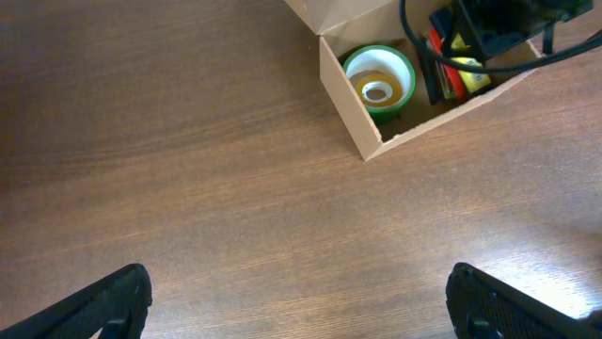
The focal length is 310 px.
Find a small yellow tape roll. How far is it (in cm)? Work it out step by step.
Pixel: (369, 83)
Opposite edges: (375, 74), (382, 108)
Span in the image = √((382 - 375)² + (108 - 74)²) = 35 px
Actual span ≈ 4.8 cm
Distance from the camera = focal length · actual span / span in the image = 310 · 4.8 / 35 = 42.5 cm
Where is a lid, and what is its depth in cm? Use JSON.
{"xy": [323, 13], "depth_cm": 34.1}
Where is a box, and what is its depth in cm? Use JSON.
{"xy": [352, 24], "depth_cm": 36.6}
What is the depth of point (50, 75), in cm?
46.2
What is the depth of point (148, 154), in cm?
42.8
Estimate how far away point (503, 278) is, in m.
0.37
